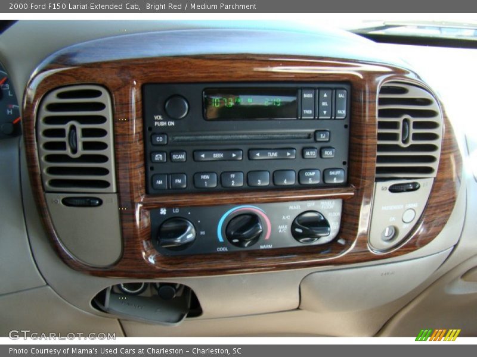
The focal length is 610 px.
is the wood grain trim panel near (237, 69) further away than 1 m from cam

No

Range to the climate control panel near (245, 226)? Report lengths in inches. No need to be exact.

24 in

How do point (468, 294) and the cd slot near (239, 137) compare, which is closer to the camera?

The cd slot near (239, 137)

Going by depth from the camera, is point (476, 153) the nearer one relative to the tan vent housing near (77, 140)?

No

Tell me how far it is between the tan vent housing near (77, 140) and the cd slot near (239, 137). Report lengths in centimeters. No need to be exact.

15 cm

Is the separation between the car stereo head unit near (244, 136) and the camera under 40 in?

Yes

